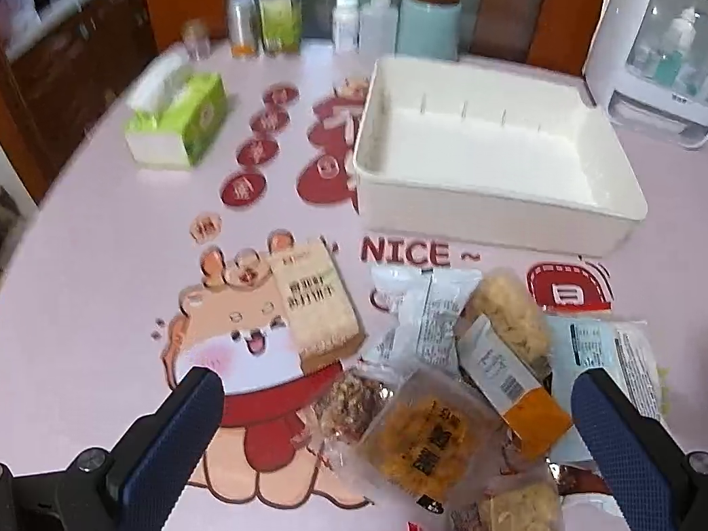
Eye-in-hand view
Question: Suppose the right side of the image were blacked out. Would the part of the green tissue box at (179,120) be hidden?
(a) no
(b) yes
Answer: (a)

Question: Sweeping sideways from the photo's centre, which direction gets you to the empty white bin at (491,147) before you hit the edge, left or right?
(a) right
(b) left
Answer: (a)

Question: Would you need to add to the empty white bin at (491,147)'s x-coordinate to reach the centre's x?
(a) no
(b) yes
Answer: (a)

